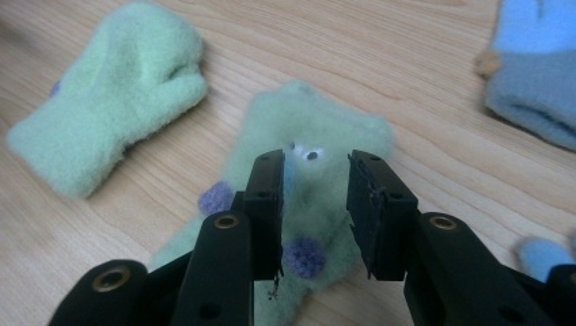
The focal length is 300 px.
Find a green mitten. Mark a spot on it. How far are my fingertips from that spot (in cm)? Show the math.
Where the fingertips would meet: at (310, 185), depth ≈ 11.2 cm
Green mitten: at (132, 83), depth ≈ 15.3 cm
Ahead = object depth − fingertip depth = 15.3 − 11.2 = 4.1 cm
Right of the fingertips ≈ -9.0 cm
Down from the fingertips ≈ -5.0 cm
Total distance = √(ahead² + right² + down²) = √(4.1² + (-9.0)² + (-5.0)²) = 11.1 cm
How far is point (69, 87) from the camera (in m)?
0.157
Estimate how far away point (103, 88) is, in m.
0.152
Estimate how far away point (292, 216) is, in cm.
10.9
